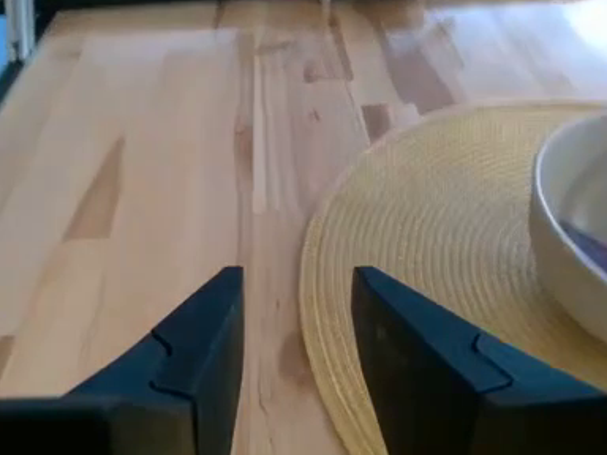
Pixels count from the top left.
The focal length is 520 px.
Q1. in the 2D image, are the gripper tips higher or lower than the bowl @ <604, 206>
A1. lower

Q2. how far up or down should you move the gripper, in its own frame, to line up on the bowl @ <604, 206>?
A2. down 0.049 m

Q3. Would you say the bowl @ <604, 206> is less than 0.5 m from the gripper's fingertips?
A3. yes

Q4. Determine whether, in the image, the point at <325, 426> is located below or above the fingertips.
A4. below

